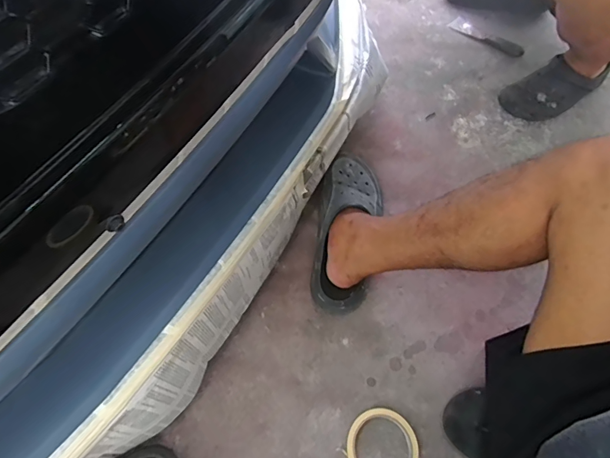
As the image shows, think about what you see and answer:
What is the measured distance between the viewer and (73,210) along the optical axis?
1.942 ft

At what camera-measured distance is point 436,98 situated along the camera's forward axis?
2.928 ft

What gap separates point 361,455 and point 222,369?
9.37 inches

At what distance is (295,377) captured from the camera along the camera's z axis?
64.7 centimetres

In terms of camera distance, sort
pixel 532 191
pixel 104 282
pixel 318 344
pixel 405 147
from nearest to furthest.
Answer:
1. pixel 104 282
2. pixel 532 191
3. pixel 318 344
4. pixel 405 147

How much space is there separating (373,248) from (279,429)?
0.970 ft

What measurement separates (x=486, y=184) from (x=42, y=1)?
0.486 meters

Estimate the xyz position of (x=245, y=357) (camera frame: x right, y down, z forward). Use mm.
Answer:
(-92, 201, 665)

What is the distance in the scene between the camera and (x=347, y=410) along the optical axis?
622mm

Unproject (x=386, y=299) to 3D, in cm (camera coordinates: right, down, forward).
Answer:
(14.0, 11.8, 69.2)

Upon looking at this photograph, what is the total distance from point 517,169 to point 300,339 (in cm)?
41.1

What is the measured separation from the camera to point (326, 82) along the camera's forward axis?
2.023 feet

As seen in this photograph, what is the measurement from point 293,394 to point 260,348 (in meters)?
0.086

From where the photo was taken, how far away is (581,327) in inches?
16.65

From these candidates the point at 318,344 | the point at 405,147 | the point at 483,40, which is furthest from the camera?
the point at 483,40

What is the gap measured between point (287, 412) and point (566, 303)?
0.409m

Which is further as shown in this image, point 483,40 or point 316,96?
point 483,40

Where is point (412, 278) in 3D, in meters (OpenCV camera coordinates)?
(0.188, 0.083, 0.703)

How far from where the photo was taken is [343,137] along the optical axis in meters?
0.702

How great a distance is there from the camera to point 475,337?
0.655m

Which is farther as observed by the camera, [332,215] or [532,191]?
[332,215]

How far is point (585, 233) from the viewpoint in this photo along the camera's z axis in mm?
415

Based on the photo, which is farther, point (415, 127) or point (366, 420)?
point (415, 127)
